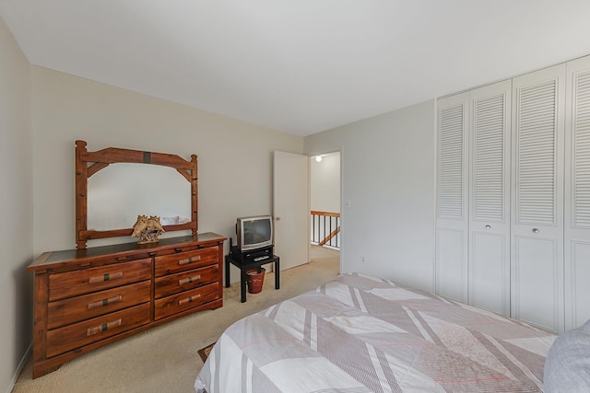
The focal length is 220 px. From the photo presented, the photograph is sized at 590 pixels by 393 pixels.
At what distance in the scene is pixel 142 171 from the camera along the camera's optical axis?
2.39 m

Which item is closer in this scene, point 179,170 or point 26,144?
point 26,144

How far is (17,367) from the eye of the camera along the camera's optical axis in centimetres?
158

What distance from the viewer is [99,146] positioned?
86.4 inches

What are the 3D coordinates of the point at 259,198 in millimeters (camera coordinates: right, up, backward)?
(-587, -30, -3582)

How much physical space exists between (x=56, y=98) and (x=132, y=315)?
2.11m

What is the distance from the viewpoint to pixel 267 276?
11.6ft

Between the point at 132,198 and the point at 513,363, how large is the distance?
3112 mm

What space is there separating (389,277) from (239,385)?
253 centimetres

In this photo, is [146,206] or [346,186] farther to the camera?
[346,186]

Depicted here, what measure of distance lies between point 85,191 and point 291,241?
2825 mm

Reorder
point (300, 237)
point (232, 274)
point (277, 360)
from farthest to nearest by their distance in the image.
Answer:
point (300, 237)
point (232, 274)
point (277, 360)

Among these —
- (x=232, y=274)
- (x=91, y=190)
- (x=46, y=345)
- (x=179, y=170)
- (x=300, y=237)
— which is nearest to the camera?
(x=46, y=345)

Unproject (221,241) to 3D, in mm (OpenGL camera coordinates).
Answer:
(-853, -526, -2521)

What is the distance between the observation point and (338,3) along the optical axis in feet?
4.20

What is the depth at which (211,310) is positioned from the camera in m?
2.46

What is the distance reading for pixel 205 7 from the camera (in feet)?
4.28

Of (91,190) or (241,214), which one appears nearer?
(91,190)

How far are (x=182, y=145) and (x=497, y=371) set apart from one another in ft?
10.6

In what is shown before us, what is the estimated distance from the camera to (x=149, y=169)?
245 centimetres

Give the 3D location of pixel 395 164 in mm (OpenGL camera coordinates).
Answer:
(1343, 433, -2910)

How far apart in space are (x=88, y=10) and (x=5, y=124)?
93 centimetres

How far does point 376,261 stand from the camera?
3100 mm
